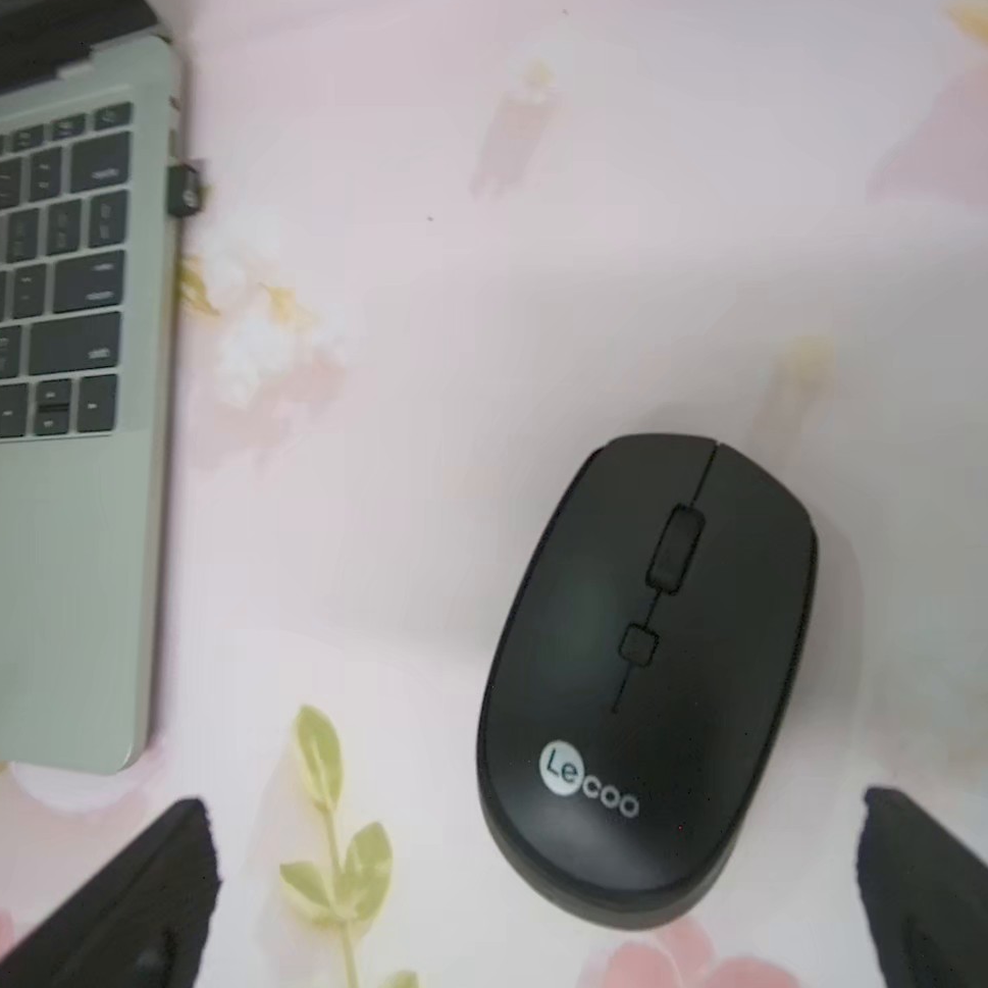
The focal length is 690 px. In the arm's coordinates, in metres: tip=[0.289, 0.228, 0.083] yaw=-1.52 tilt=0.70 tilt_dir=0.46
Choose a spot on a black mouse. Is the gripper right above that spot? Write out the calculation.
Black mouse: pixel (643, 683)
Spot straight below the gripper: (598, 762)
Gap right in the image ≈ 0.009 m
Gap up in the image ≈ 0.014 m
Image right, in the arm's axes = (cos(yaw), sin(yaw)) = (cos(-1.52), sin(-1.52)) = (0.051, -0.999)
Image up, in the arm's axes = (-sin(yaw), cos(yaw)) = (0.999, 0.051)
Move = gap right × image right + gap up × image up = 0.009 × (0.051, -0.999) + 0.014 × (0.999, 0.051) = (0.014, -0.008) m
Target = tip + move = (0.289, 0.228) + (0.014, -0.008) = (0.303, 0.220) m
Distance to move = √(0.014² + (-0.008)²) = 0.016 m
Lined up (within 0.02 m)? 0.016 < 0.02, so yes
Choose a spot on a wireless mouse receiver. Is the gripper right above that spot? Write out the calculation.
Wireless mouse receiver: pixel (187, 189)
Spot straight below the gripper: (598, 762)
Gap right in the image ≈ -0.133 m
Gap up in the image ≈ 0.142 m
Image right, in the arm's axes = (cos(yaw), sin(yaw)) = (cos(-1.52), sin(-1.52)) = (0.051, -0.999)
Image up, in the arm's axes = (-sin(yaw), cos(yaw)) = (0.999, 0.051)
Move = gap right × image right + gap up × image up = -0.133 × (0.051, -0.999) + 0.142 × (0.999, 0.051) = (0.135, 0.140) m
Target = tip + move = (0.289, 0.228) + (0.135, 0.140) = (0.424, 0.368) m
Distance to move = √(0.135² + 0.140²) = 0.194 m
Lined up (within 0.02 m)? 0.194 ≥ 0.02, so no
